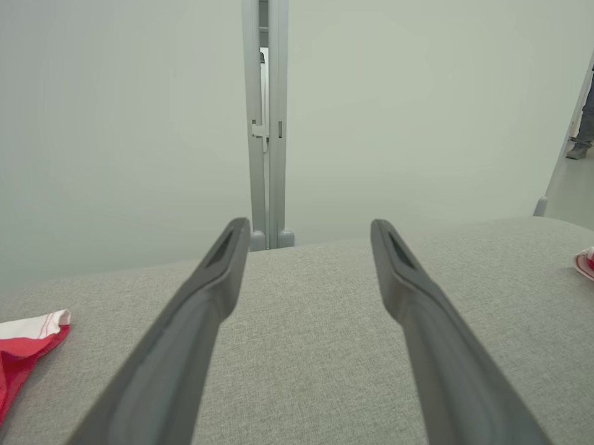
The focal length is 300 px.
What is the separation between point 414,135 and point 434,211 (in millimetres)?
248

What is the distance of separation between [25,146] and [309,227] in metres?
0.60

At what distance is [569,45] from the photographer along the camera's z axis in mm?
782

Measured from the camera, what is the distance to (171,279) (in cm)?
36.6

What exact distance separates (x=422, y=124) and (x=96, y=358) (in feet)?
2.56

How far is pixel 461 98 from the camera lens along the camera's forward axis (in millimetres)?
750

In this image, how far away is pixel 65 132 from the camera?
21.41 inches

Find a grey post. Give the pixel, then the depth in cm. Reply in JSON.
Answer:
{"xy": [278, 165], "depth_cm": 68.4}

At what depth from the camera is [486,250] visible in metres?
0.43

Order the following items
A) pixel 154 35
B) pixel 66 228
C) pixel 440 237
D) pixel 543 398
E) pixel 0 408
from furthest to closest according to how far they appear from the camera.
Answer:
pixel 66 228
pixel 154 35
pixel 440 237
pixel 543 398
pixel 0 408

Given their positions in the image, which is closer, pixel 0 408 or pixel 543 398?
pixel 0 408

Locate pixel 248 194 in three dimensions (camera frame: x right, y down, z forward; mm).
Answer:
(-112, -65, 702)

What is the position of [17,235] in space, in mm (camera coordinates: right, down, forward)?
(-557, 27, 589)

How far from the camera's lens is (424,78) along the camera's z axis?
697mm

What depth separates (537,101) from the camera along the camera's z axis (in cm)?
82.8

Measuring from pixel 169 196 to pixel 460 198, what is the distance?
799 mm

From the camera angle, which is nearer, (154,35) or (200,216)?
(154,35)

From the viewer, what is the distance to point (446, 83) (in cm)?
72.0
